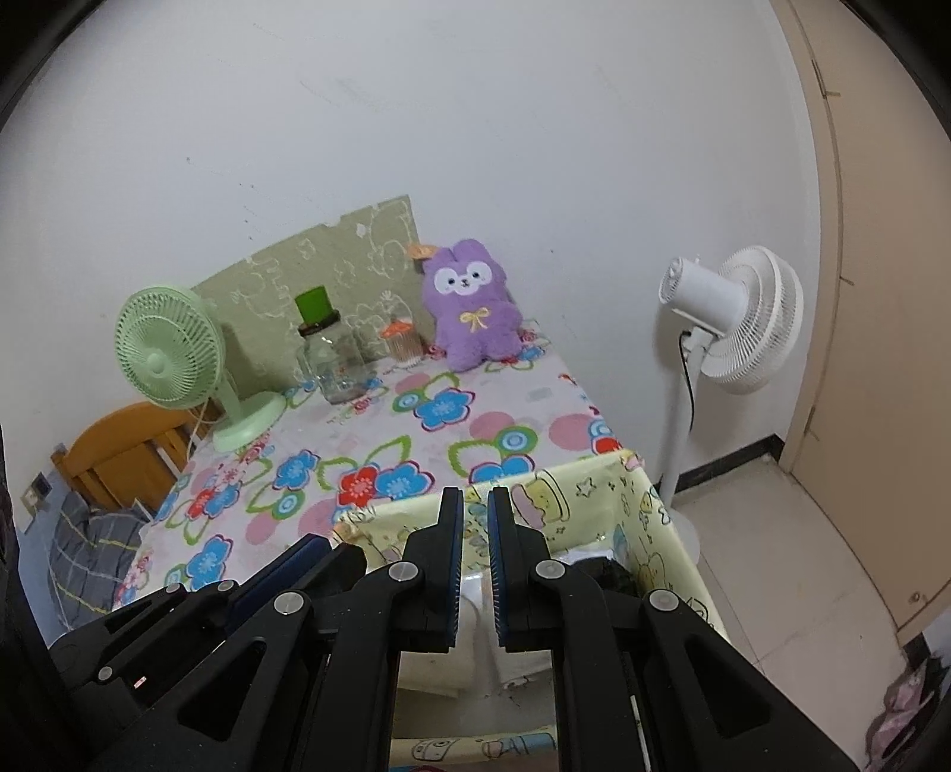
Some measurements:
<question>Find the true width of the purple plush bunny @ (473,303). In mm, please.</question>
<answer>That'd be about 135 millimetres.</answer>
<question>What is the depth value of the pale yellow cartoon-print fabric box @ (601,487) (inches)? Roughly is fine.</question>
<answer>Around 9 inches.</answer>
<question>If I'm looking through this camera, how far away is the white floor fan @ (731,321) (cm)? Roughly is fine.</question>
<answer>Close to 52 centimetres.</answer>
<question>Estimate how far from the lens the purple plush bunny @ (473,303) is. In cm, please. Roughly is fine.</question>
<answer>54 centimetres, roughly.</answer>
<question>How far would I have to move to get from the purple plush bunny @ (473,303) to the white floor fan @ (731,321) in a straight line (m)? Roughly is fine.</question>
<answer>They're about 0.46 metres apart.</answer>
